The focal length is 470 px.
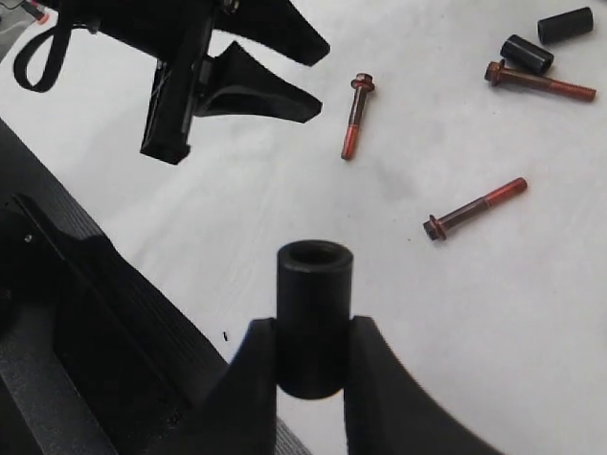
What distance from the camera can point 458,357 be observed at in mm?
316

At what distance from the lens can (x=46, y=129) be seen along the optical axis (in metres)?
0.566

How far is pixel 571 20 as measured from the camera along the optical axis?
1.102 ft

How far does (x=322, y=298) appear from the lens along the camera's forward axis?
4.04 inches

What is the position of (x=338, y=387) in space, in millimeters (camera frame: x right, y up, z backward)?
(8, -37, -110)

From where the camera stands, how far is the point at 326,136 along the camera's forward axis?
0.407 meters

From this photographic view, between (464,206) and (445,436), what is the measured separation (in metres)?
0.287

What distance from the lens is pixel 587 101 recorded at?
12.97 inches

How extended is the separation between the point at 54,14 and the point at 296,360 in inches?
28.19

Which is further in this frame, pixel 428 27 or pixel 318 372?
pixel 428 27

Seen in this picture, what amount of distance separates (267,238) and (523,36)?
258 mm

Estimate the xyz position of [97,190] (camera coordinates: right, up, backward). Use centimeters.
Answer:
(-21.8, 4.0, -50.2)

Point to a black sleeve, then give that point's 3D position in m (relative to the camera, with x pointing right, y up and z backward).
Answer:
[314, 276], at (0.002, -0.010, -0.101)

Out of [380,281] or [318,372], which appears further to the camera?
[380,281]

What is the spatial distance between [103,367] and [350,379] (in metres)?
0.390

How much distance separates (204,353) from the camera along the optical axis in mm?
390

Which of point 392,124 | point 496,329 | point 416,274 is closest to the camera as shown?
point 496,329

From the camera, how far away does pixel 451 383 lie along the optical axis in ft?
1.030
